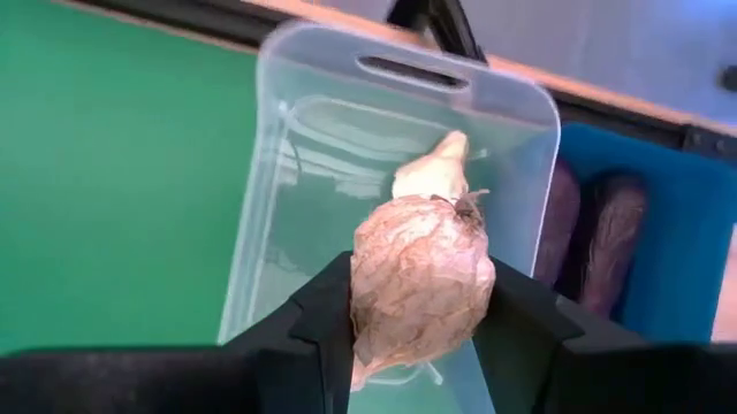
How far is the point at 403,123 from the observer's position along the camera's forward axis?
0.24m

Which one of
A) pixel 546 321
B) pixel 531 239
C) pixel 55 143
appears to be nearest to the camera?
pixel 546 321

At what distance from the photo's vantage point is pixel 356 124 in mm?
241

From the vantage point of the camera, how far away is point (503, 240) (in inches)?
8.01

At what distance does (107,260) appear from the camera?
0.22 meters

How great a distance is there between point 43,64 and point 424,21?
0.729ft

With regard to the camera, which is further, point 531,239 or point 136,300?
point 136,300

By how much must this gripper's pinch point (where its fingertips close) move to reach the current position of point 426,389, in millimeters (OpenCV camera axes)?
(31, 108, 147)

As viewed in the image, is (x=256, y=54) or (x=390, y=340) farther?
(x=256, y=54)

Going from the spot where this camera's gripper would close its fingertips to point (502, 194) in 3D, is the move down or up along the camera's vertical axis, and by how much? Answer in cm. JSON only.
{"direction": "up", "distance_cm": 2.5}

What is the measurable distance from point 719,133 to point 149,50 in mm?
382

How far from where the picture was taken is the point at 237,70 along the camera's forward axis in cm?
22.8

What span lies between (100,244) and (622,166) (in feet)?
1.05

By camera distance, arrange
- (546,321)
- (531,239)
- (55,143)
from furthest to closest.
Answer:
1. (55,143)
2. (531,239)
3. (546,321)

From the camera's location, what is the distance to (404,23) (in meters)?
0.23

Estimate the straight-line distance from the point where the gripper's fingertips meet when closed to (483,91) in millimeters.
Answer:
129

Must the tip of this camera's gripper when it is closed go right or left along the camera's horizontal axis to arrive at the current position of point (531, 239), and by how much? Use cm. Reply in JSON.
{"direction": "right", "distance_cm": 7.0}

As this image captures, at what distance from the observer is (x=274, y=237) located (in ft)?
0.77

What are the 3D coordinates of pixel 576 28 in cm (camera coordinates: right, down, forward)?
(16.1, -13.6, 28.4)

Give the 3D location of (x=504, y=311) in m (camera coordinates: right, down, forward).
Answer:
(0.028, 0.022, 0.076)

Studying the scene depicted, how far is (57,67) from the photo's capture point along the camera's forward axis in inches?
8.31

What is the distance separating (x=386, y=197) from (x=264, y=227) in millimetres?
80

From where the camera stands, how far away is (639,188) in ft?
0.76

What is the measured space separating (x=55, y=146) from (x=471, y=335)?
0.25 metres

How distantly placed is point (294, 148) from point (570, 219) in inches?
6.95

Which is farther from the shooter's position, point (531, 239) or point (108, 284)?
point (108, 284)

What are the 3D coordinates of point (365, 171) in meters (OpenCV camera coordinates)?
(0.000, -0.022, 0.243)
